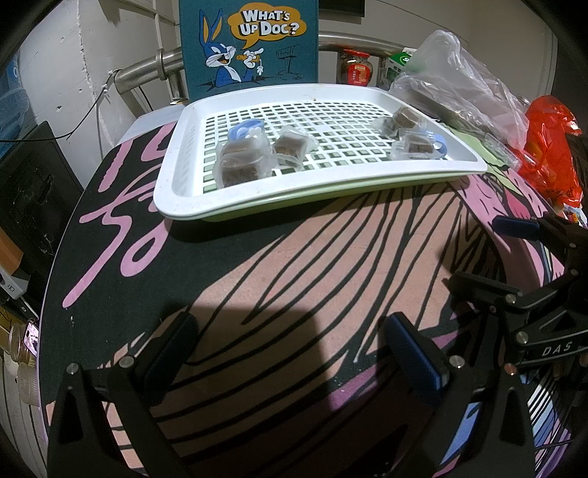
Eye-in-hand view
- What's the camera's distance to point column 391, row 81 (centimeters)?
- approximately 41.4 centimeters
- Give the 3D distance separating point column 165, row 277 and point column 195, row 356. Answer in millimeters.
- approximately 57 millimeters
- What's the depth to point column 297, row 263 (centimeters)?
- approximately 13.7 centimeters
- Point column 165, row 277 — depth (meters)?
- approximately 0.130 meters
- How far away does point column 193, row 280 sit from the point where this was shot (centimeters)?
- approximately 13.0 centimeters
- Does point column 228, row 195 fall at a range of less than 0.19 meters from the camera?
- yes
